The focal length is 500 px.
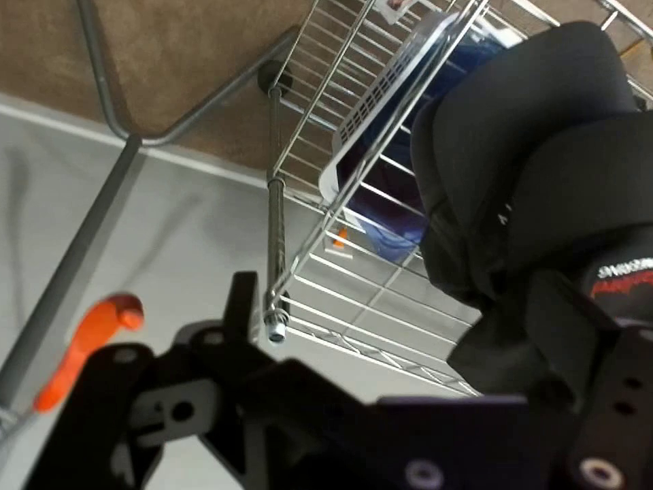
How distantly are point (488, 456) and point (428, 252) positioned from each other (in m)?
0.39

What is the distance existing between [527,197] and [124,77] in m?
1.20

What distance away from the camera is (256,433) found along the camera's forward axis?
0.10m

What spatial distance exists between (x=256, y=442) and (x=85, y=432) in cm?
3.2

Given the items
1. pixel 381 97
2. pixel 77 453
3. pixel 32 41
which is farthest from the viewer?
pixel 32 41

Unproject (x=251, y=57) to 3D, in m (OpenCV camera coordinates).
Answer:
(-0.195, -0.483, 1.279)

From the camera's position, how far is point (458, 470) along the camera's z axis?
0.255ft

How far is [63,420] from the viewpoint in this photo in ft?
0.29

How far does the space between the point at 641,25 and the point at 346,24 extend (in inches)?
35.66

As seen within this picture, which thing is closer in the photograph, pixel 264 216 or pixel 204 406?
pixel 204 406

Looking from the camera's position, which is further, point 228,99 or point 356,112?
point 228,99

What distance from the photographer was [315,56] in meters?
1.23

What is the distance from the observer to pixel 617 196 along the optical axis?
33.7 centimetres

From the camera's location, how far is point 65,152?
119.4cm

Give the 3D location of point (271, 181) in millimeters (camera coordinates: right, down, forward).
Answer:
(-83, -96, 750)

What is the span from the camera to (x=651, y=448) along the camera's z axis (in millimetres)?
76

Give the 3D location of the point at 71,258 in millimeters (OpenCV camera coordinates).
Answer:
(-374, 19, 715)

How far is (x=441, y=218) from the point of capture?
430mm

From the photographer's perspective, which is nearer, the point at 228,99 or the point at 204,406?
the point at 204,406

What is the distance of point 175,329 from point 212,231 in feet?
1.09

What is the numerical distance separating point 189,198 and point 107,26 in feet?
1.51

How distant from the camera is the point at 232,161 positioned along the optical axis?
1.41m

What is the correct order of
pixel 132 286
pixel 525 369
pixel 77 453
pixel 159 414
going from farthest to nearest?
pixel 132 286 → pixel 525 369 → pixel 159 414 → pixel 77 453
